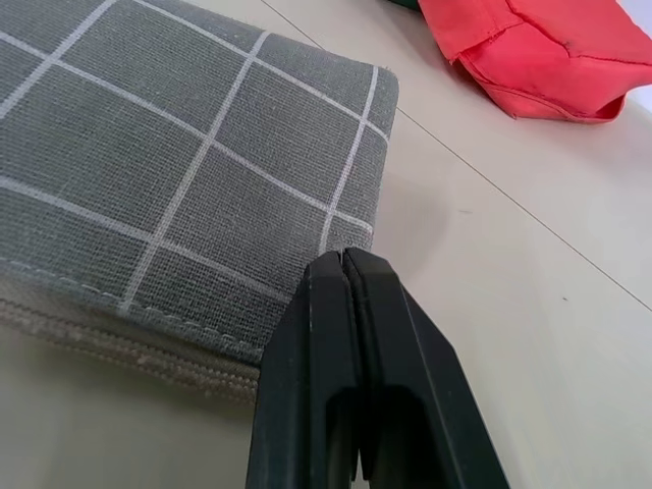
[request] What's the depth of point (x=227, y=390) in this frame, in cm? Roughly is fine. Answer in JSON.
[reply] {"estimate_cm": 8}
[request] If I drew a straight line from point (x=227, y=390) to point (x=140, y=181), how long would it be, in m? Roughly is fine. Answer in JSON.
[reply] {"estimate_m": 0.05}
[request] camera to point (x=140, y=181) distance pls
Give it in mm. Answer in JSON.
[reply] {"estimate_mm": 92}
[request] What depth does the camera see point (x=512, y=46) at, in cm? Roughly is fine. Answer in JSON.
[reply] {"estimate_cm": 24}
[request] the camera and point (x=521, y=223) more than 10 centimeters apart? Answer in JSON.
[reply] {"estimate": true}
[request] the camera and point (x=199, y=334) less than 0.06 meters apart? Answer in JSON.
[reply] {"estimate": false}
